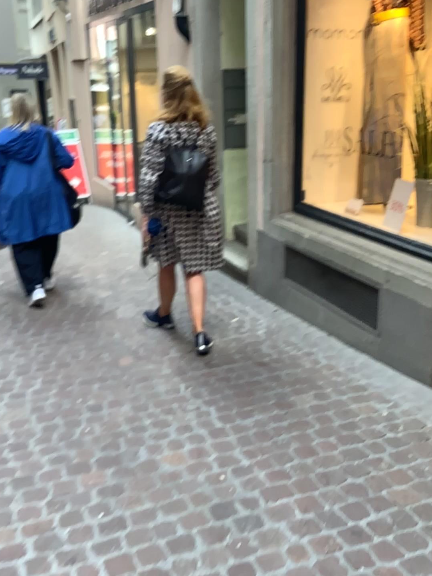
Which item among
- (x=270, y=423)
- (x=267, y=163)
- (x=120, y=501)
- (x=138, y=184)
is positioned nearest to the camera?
(x=120, y=501)

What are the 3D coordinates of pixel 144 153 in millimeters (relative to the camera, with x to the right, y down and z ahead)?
(-400, -750, 3587)

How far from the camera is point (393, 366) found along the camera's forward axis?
3358mm

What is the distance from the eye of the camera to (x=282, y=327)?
13.6 ft

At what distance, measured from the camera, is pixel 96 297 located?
4.98m

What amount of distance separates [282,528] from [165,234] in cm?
198

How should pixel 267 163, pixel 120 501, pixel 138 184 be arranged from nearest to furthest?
1. pixel 120 501
2. pixel 138 184
3. pixel 267 163

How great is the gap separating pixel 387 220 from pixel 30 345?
235 centimetres

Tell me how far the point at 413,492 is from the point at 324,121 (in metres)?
2.91

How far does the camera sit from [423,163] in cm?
372

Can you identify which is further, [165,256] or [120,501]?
[165,256]

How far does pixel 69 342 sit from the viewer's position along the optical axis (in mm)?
4082

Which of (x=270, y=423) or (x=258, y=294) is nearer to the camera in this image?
(x=270, y=423)

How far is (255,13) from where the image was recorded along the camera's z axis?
411cm

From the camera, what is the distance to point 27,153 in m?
4.75

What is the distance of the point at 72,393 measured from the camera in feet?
10.9

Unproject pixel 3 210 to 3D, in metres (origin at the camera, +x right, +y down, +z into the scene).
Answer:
(-1.57, -0.57, 4.79)

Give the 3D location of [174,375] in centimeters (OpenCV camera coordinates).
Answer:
(-22, 47, 350)

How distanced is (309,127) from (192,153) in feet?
4.43

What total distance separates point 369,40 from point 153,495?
3025mm

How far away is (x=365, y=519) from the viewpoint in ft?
7.13

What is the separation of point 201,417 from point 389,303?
1138mm

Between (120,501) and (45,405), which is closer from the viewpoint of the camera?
(120,501)
